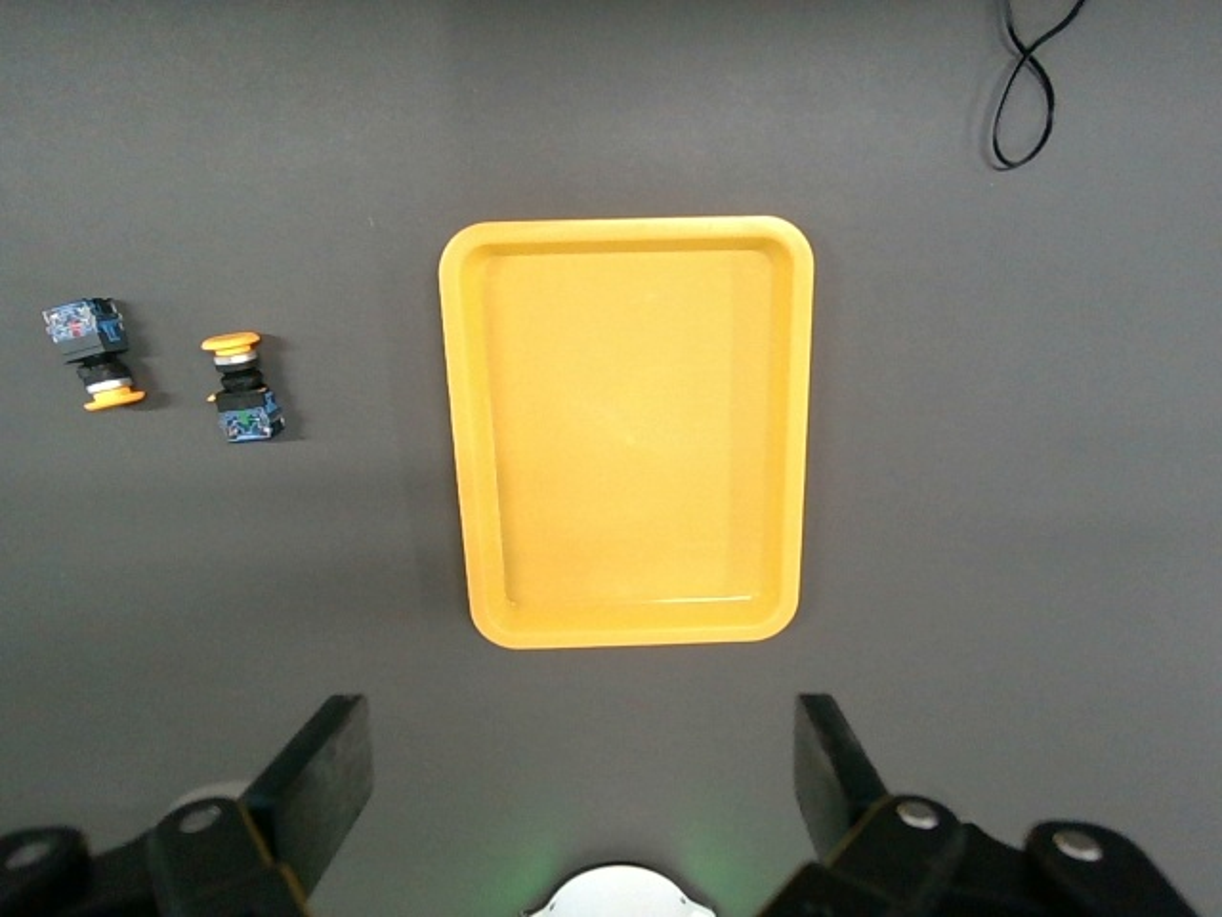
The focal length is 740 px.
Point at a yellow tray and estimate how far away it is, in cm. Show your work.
Position in the image: (631, 354)
Opposite edges: (625, 219), (635, 645)
Span in the image = sqrt((635 - 625)^2 + (645 - 219)^2) = 426 px
Real span: about 33.7 cm
Distance from the camera = focal length * real span / span in the image = 740 * 33.7 / 426 = 58.5 cm
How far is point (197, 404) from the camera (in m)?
0.576
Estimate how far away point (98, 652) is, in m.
0.634
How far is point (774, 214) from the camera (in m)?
0.543
